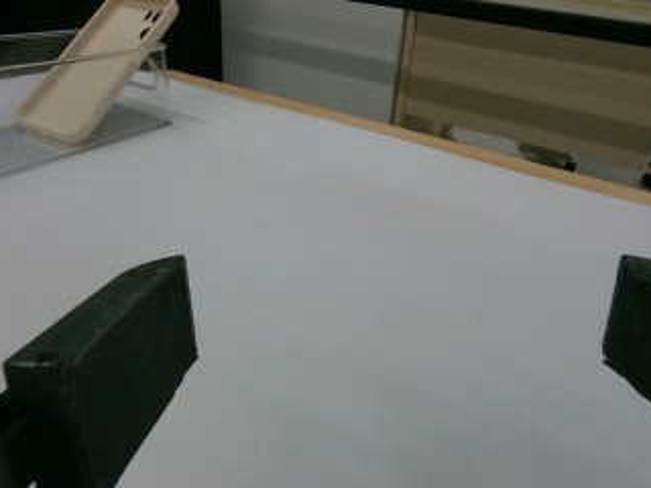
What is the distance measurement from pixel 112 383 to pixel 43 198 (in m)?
0.305

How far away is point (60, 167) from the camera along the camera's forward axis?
1.186 feet

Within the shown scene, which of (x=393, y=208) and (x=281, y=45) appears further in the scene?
(x=281, y=45)

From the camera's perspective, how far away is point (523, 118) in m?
1.338

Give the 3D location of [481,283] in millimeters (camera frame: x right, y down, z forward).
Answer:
(94, 24, 260)

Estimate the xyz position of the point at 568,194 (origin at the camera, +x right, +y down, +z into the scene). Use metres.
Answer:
(0.213, -0.044, 0.371)

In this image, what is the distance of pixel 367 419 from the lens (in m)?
0.180

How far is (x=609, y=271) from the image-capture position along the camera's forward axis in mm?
276

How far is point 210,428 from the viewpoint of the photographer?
0.175m

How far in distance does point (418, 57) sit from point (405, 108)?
0.175 m

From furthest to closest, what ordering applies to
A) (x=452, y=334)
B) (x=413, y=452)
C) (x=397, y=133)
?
(x=397, y=133) → (x=452, y=334) → (x=413, y=452)

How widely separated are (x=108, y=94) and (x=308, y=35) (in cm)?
132.3

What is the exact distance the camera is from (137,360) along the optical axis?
0.073 meters

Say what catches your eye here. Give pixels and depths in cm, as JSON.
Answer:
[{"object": "case", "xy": [96, 66], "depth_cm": 37.9}]

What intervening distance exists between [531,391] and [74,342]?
0.629ft

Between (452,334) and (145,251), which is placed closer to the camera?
(452,334)

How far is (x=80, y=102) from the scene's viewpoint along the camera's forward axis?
1.228 ft

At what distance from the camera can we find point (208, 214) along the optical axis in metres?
0.311
